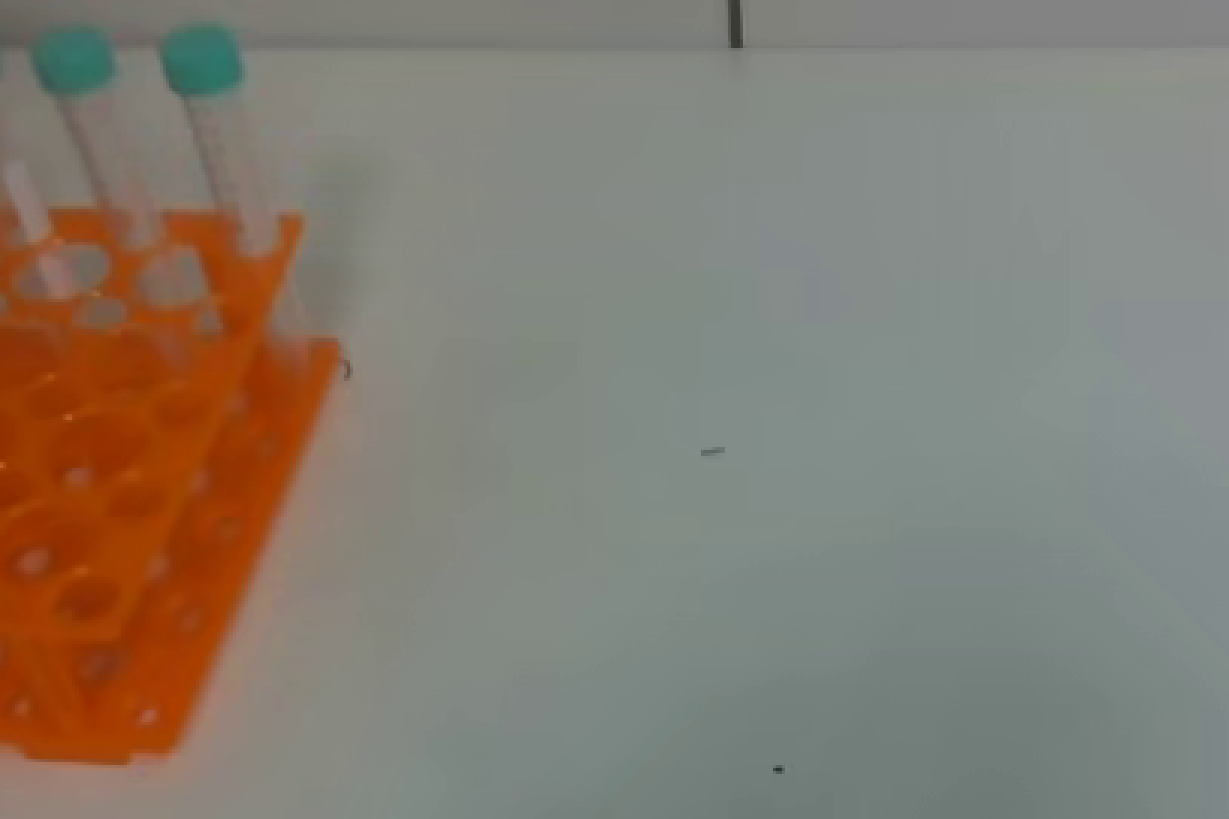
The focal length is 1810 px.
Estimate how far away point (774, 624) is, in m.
0.50
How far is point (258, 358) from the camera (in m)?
0.53
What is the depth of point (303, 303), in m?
0.61
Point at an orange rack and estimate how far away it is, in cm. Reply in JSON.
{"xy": [13, 494], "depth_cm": 48.0}
